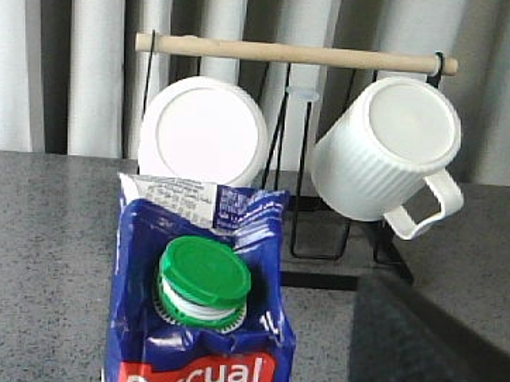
Can the hand, opened 240 millimeters, get around the cup at (392, 143)? Answer in JSON.
=> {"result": true}
What's the camera depth reading for the cup at (392, 143)? I need it in mm. Answer in JSON.
=> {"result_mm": 464}
